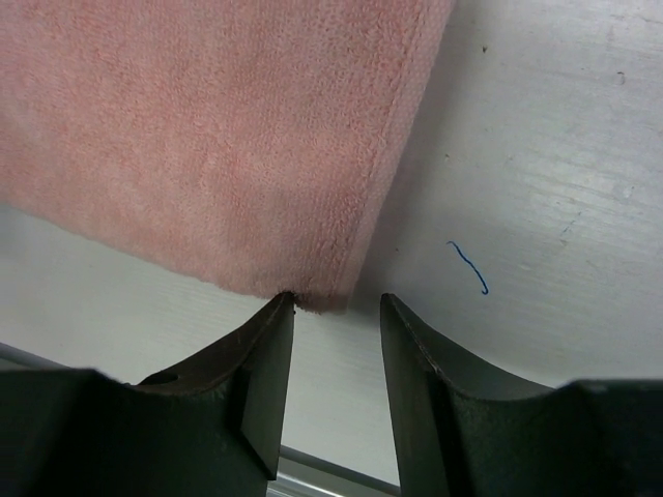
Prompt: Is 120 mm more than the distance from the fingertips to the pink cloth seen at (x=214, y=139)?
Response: yes

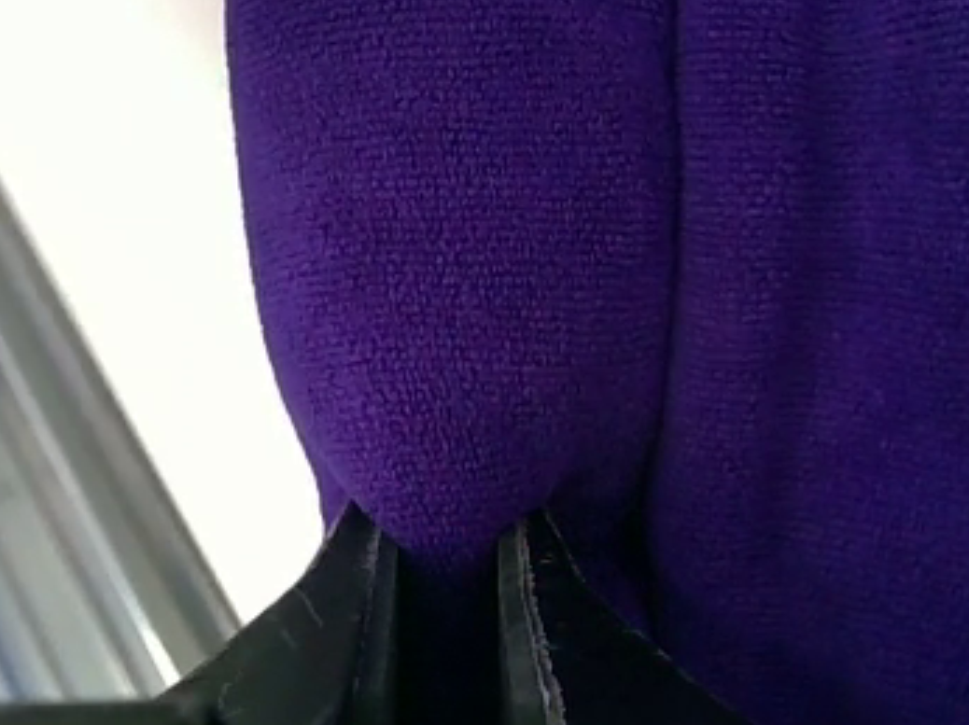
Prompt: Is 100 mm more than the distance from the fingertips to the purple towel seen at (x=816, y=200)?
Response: yes

